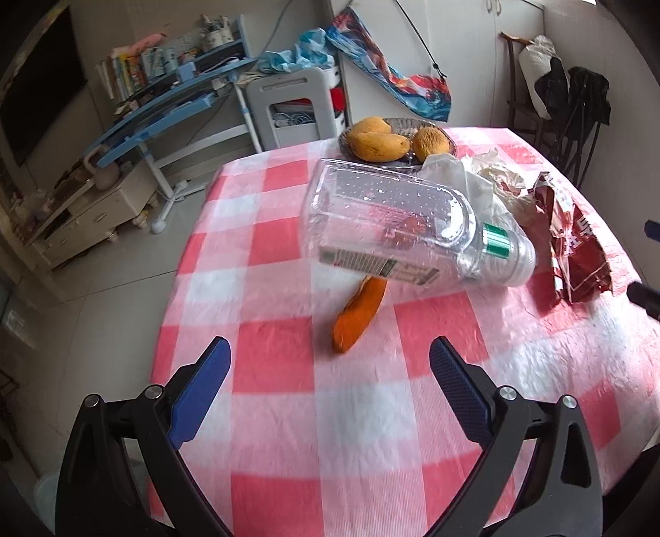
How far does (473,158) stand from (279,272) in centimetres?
23.0

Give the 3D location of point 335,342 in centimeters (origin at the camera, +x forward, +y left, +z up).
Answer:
(14.3, -0.4, -4.3)

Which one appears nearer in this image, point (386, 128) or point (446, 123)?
point (386, 128)

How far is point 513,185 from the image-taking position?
0.190 meters

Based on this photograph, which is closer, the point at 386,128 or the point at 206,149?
the point at 386,128

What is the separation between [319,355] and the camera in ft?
0.509

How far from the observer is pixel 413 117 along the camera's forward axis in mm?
975

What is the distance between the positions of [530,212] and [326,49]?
38.84 inches

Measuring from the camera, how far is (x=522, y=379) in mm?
116

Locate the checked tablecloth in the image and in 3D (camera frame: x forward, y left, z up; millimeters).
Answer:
[289,434], at (124, 23, -97)

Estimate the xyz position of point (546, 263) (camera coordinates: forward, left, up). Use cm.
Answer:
(16.1, -19.1, 0.5)

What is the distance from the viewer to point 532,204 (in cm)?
17.1

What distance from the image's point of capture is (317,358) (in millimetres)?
154

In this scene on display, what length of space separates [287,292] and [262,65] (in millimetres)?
1083

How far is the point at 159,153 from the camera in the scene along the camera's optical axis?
3.532 ft

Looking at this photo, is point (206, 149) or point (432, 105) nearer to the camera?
point (432, 105)

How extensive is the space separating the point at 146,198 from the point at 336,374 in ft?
4.769

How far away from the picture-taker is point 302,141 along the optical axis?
1023 millimetres
